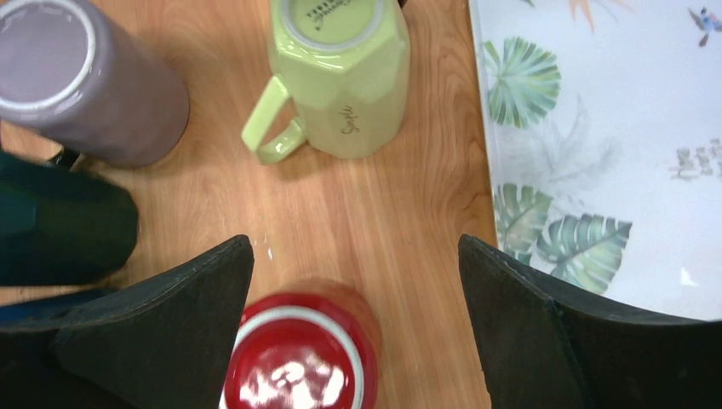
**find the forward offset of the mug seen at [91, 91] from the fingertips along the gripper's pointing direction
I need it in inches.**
3.6 inches.

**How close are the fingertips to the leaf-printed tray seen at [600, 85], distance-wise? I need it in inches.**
9.5 inches.

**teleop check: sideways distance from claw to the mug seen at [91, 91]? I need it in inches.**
5.5 inches to the left.

